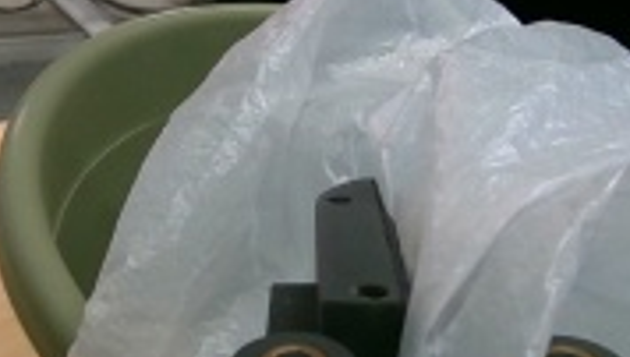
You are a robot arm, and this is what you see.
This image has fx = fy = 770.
Can the camera see the bin right now?
Answer: yes
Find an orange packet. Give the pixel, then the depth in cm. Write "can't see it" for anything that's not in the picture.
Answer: can't see it
Please report the distance between the lens and the surface at (557,199). (in cm)
Answer: 9.0
